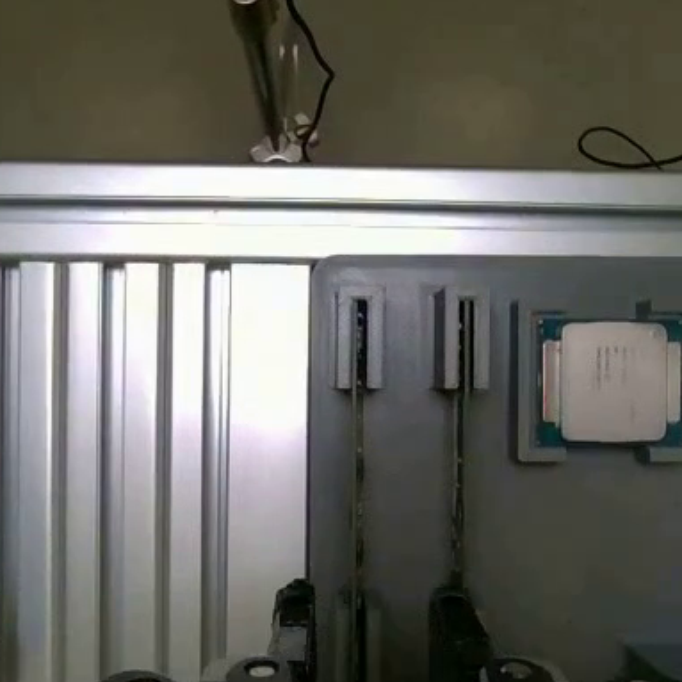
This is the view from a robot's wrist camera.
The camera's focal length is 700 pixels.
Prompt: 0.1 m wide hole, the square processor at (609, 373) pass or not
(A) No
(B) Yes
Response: B

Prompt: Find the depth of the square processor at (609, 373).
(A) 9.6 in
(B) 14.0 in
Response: A

